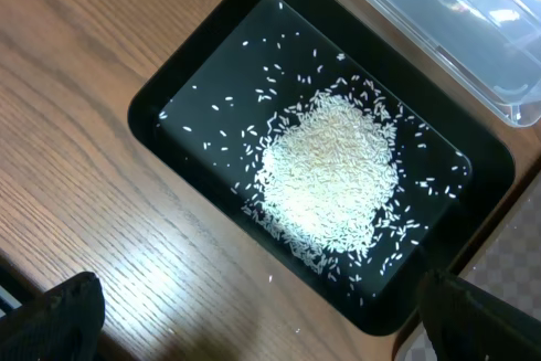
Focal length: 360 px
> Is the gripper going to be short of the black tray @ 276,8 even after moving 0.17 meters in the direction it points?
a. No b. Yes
b
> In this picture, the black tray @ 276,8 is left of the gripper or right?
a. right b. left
a
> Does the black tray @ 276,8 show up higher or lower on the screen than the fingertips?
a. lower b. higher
b
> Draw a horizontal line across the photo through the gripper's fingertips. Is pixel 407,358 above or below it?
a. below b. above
a
